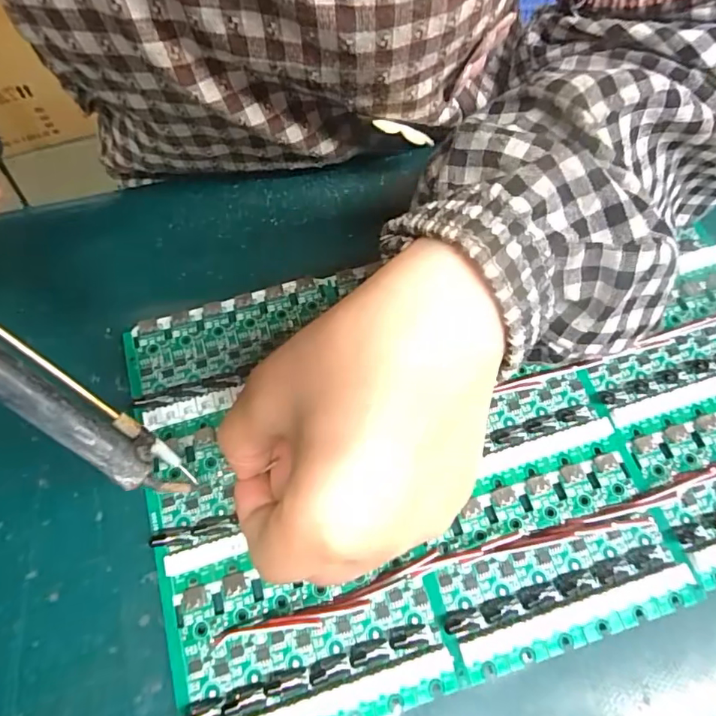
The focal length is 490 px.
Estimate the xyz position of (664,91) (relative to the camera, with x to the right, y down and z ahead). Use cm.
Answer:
(10.8, -9.4, 17.7)

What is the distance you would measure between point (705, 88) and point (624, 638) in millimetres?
222

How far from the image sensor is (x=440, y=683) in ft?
0.599

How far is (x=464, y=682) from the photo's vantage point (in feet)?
0.597

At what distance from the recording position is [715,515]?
206 millimetres

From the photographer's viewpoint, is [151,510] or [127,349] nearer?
[151,510]

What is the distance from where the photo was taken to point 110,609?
19.4 centimetres

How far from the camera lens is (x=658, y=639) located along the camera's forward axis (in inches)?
7.45

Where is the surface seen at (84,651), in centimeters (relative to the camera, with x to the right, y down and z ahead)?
(-10.7, 11.5, 18.7)

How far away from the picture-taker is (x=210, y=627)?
18.9 centimetres

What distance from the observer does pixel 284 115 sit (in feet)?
0.747

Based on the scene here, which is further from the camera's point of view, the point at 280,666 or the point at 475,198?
the point at 280,666

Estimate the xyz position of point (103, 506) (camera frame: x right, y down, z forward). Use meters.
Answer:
(-0.111, 0.065, 0.211)

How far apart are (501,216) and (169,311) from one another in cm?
16.9

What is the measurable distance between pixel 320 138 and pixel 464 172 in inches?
4.06

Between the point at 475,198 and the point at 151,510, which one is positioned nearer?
the point at 475,198

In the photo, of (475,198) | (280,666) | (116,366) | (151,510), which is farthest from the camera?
(116,366)

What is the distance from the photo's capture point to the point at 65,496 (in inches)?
8.34

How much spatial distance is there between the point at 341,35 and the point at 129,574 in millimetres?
224

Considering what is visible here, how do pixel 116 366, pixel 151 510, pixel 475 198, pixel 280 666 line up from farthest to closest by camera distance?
pixel 116 366 > pixel 151 510 > pixel 280 666 > pixel 475 198

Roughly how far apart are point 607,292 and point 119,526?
213 mm

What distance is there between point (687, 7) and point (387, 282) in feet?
0.590

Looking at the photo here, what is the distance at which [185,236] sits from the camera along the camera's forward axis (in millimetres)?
269
